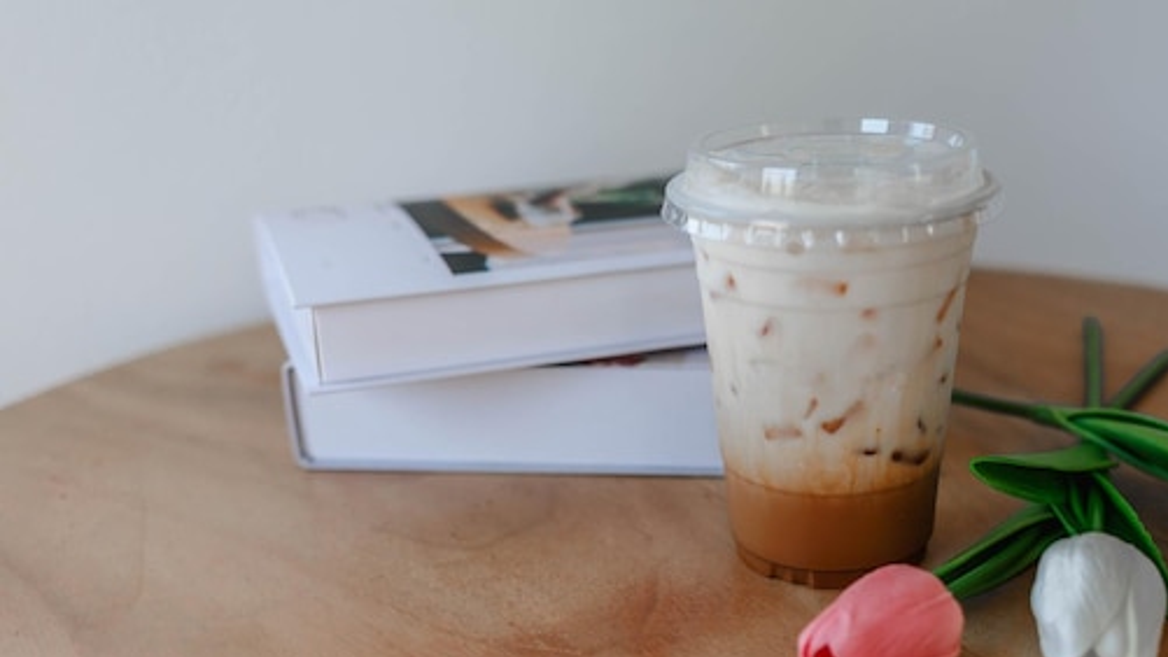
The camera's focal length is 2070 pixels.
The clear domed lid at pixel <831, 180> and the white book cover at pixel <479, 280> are 5.9 in apart.
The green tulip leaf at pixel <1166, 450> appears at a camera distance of 25.4 in.
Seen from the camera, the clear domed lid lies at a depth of 23.1 in.
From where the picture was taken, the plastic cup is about 23.6 in away.
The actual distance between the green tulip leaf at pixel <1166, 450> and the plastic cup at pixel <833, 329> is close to 4.8 in.
